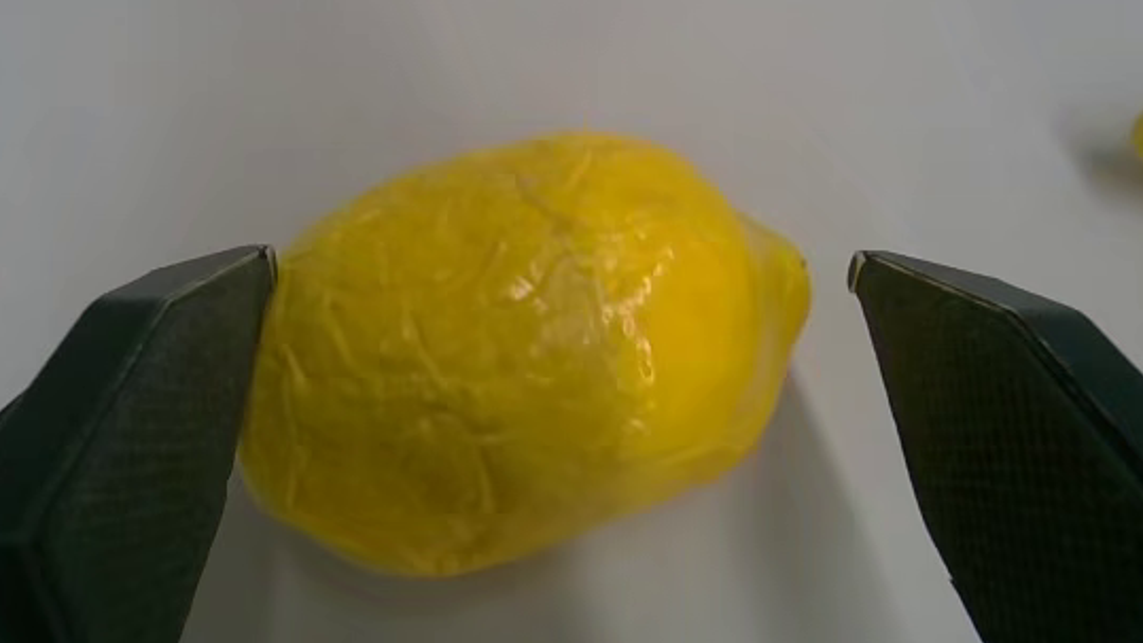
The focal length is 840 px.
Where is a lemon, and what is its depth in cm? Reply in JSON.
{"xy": [531, 340], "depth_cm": 8.4}
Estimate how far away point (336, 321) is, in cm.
8.8
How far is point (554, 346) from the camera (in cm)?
8.4
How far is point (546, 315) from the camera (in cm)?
8.5
